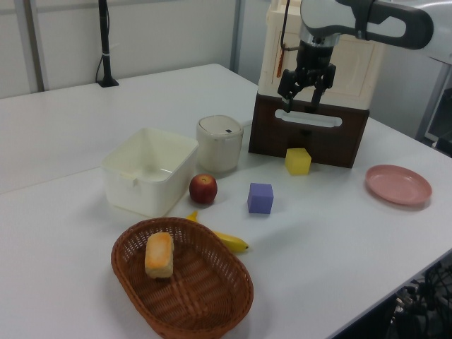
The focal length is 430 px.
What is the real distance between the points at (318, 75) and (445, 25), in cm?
37.2
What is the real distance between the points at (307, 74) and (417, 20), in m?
0.35
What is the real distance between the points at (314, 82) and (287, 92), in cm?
8.1
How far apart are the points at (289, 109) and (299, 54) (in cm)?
12.8
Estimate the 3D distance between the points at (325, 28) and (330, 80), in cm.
28.0
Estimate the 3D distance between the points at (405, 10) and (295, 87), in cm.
35.7
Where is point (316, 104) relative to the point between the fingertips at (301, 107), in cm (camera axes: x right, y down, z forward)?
3.9, -0.9, 1.6
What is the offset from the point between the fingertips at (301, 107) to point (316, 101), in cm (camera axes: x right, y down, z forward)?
3.9, -1.7, 1.3
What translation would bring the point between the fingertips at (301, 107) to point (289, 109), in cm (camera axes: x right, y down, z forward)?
-3.4, 1.0, -3.5
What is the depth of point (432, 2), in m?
0.64
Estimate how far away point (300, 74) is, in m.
0.96
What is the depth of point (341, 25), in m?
0.73
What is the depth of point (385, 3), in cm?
67.6
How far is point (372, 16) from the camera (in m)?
0.69
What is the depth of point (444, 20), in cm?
62.8
